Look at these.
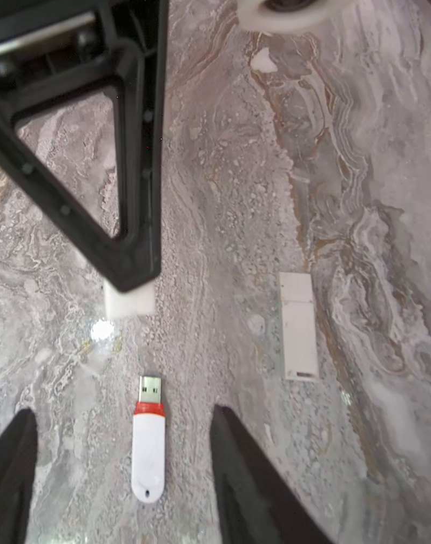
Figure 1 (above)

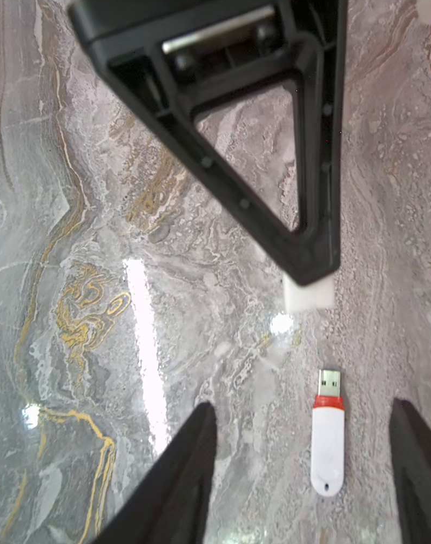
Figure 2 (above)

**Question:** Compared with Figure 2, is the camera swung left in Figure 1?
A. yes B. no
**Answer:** B

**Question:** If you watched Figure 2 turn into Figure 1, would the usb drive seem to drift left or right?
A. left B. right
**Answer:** A

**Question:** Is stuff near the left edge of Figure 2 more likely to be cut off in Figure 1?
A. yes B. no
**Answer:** A

